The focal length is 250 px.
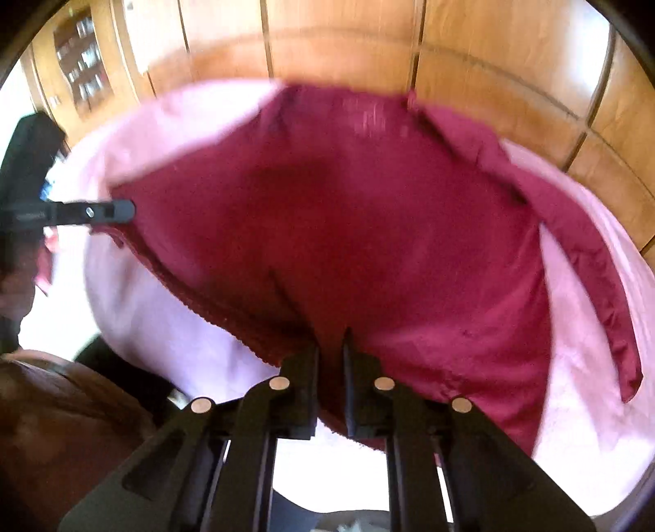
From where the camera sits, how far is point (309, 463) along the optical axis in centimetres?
13.0

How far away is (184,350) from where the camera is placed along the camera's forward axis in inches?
7.10

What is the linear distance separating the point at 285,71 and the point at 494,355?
29.69 inches

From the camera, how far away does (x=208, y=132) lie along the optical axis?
383mm

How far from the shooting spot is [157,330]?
19.0cm

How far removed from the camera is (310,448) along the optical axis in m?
0.135

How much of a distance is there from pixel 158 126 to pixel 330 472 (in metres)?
0.708

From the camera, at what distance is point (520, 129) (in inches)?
13.23

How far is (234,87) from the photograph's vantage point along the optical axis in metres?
0.508

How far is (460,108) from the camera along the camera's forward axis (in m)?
0.390

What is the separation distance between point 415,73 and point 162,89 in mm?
1079

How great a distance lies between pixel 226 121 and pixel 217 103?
13.9 centimetres

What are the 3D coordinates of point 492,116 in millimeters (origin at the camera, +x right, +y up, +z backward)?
(334, 315, -359)

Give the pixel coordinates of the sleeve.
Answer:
[573, 246]

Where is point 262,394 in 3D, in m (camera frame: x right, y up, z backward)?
(-0.021, -0.039, -0.072)

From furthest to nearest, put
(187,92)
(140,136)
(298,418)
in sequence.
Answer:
(187,92) > (140,136) > (298,418)

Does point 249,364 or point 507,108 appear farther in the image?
point 507,108

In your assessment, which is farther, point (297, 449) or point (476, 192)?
point (476, 192)
